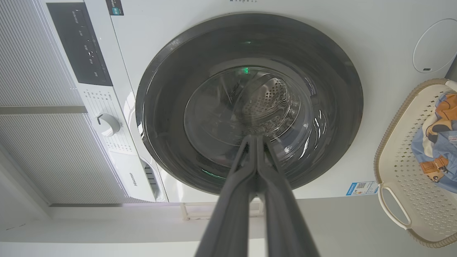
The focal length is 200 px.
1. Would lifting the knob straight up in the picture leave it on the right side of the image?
No
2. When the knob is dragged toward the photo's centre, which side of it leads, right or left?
Right
